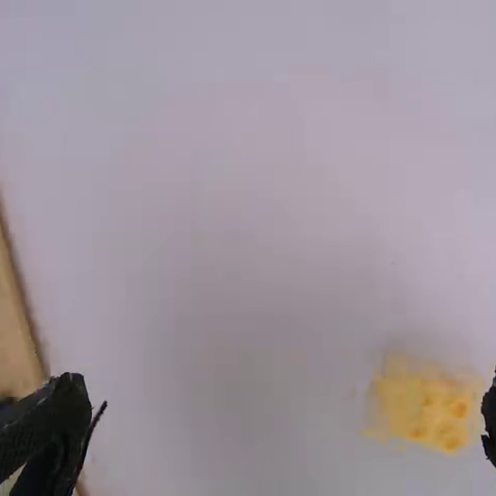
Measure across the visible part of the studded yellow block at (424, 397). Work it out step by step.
Physical size: about 4.3 cm
Endpoints: (420, 444), (429, 360)
Apparent size = sqrt((429 - 420)^2 + (444 - 360)^2) = 84 px
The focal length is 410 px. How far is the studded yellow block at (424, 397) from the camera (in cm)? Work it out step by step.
Depth = focal length * physical size / apparent size = 410 * 4.3 / 84 = 21.0 cm
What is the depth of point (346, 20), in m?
0.228
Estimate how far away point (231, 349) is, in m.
0.243
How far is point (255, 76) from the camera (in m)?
0.241
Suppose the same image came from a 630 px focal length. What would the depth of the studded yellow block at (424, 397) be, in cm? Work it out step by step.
Depth = focal length * physical size / apparent size = 630 * 4.3 / 84 = 32.2 cm
